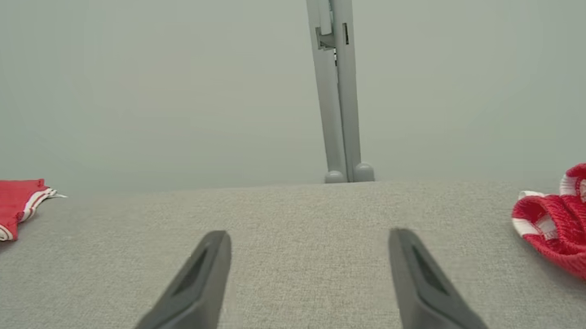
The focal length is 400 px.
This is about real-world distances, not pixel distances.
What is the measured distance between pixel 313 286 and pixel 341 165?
0.503 metres

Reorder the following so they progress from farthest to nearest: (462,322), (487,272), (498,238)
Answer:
(498,238) > (487,272) > (462,322)

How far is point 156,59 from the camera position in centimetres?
73.6

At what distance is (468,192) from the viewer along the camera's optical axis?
39.4cm

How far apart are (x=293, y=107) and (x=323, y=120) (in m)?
0.058

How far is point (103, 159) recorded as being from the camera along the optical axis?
84.1 centimetres

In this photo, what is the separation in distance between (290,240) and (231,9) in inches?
18.72

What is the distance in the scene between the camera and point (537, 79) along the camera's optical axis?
26.34 inches

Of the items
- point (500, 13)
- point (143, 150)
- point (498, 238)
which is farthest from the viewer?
point (143, 150)

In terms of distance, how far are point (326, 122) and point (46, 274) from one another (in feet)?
1.679

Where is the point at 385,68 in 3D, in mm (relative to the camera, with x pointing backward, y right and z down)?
(-698, 157, -160)

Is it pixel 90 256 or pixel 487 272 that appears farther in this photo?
pixel 90 256

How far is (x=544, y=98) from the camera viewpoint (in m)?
0.679

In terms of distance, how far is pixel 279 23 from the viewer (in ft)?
2.233

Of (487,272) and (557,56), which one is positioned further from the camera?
(557,56)

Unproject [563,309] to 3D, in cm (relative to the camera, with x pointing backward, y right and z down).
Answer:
(-23.7, 16.9, 9.0)

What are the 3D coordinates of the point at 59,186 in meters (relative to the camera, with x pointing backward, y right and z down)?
(-0.886, -0.520, 0.049)

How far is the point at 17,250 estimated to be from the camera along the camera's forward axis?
0.402 metres

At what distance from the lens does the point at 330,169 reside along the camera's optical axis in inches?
30.56

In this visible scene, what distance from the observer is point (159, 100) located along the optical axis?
0.767m

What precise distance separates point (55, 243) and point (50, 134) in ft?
1.703

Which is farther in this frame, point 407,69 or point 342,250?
point 407,69

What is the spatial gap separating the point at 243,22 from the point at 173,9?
0.121 m
